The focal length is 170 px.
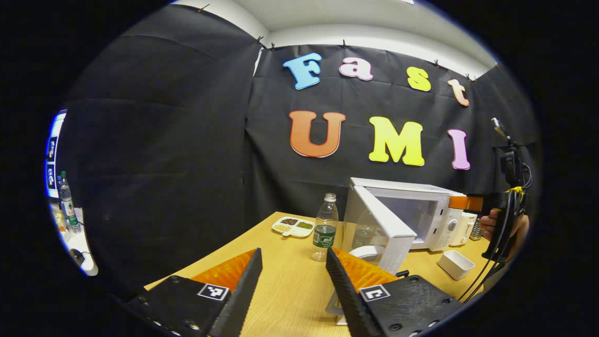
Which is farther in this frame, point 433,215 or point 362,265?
point 433,215

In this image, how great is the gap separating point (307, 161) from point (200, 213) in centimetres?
61.6

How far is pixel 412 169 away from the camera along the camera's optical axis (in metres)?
0.771

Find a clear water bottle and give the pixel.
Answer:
(325,227)

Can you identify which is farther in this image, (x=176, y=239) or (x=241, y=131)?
(x=241, y=131)

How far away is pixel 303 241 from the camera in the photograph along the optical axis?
1.685 feet

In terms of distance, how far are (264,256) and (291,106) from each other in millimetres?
843

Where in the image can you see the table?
(285, 299)

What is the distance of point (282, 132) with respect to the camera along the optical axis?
0.882 meters

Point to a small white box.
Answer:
(455, 263)

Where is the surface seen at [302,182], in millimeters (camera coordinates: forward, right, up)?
(866, 14, -83)

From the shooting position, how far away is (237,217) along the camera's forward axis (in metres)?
0.818

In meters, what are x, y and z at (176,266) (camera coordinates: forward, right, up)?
(0.508, -0.611, -0.534)

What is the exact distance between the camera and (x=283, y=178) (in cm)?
87.4

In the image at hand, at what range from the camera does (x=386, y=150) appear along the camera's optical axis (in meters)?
0.812

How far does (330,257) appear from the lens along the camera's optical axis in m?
0.126

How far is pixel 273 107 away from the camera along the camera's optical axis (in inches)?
34.97

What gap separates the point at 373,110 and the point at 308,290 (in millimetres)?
971

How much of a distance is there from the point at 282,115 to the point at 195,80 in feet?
1.726

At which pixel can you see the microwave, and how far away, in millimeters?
(415, 206), 461 millimeters

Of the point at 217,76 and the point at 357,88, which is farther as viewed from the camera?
the point at 357,88
